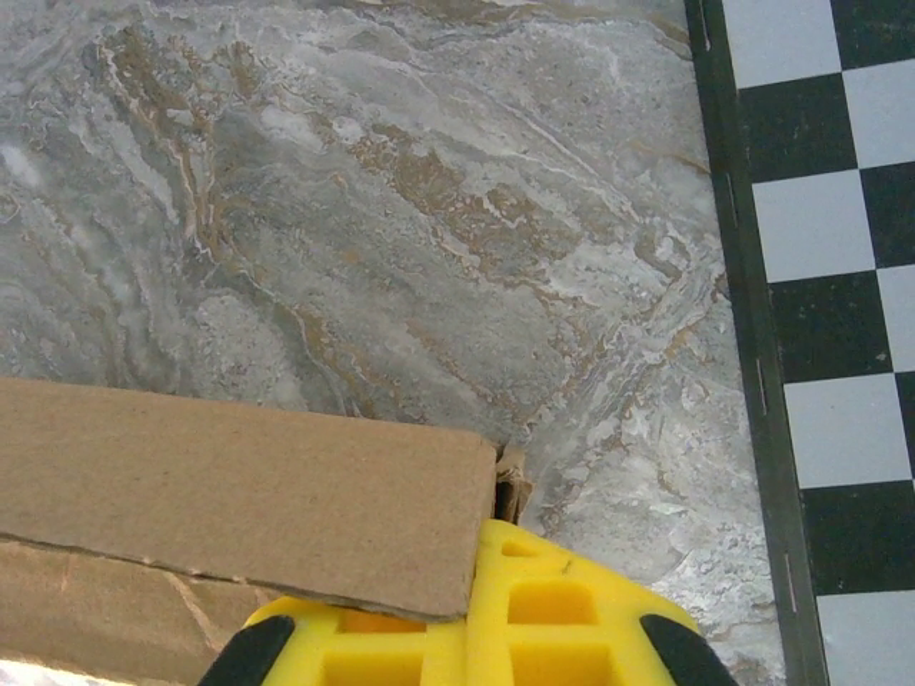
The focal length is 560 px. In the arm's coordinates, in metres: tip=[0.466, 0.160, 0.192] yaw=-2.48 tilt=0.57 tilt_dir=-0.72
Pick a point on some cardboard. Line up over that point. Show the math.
Cardboard: pixel (160, 515)
Spot straight below the gripper: (508, 460)
Offset right in the picture ≈ -0.037 m
Offset up in the picture ≈ 0.011 m (measured in the arm's xy plane; from this camera angle, the point appears below the landing spot)
Picture right, in the arm's axes = (cos(yaw), sin(yaw)) = (cos(-2.48), sin(-2.48)) = (-0.789, -0.614)
Picture up, in the arm's axes = (-sin(yaw), cos(yaw)) = (0.614, -0.789)
Move = offset right · picture right + offset up · picture up = -0.037 · (-0.789, -0.614) + 0.011 · (0.614, -0.789) = (0.036, 0.014) m
Goal = tip + move = (0.466, 0.160) + (0.036, 0.014) = (0.502, 0.174) m
Length of the move = √(0.036² + 0.014²) = 0.039 m
Lined up before moving (within 0.02 m)? 0.039 ≥ 0.02, so no
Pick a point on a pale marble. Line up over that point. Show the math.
Pale marble: pixel (423, 210)
Spot straight below the gripper: (508, 460)
Offset right in the picture ≈ -0.037 m
Offset up in the picture ≈ 0.123 m
Picture right, in the arm's axes = (cos(yaw), sin(yaw)) = (cos(-2.48), sin(-2.48)) = (-0.789, -0.614)
Picture up, in the arm's axes = (-sin(yaw), cos(yaw)) = (0.614, -0.789)
Move = offset right · picture right + offset up · picture up = -0.037 · (-0.789, -0.614) + 0.123 · (0.614, -0.789) = (0.105, -0.074) m
Goal = tip + move = (0.466, 0.160) + (0.105, -0.074) = (0.571, 0.086) m
Length of the move = √(0.105² + (-0.074)²) = 0.128 m
Lined up before moving (within 0.02 m)? 0.128 ≥ 0.02, so no
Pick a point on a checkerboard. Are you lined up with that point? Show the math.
Checkerboard: pixel (805, 79)
Spot straight below the gripper: (508, 460)
Offset right in the picture ≈ 0.124 m
Offset up in the picture ≈ 0.152 m
Picture right, in the arm's axes = (cos(yaw), sin(yaw)) = (cos(-2.48), sin(-2.48)) = (-0.789, -0.614)
Picture up, in the arm's axes = (-sin(yaw), cos(yaw)) = (0.614, -0.789)
Move = offset right · picture right + offset up · picture up = 0.124 · (-0.789, -0.614) + 0.152 · (0.614, -0.789) = (-0.005, -0.196) m
Goal = tip + move = (0.466, 0.160) + (-0.005, -0.196) = (0.461, -0.036) m
Length of the move = √((-0.005)² + (-0.196)²) = 0.196 m
Lined up (within 0.02 m)? 0.196 ≥ 0.02, so no
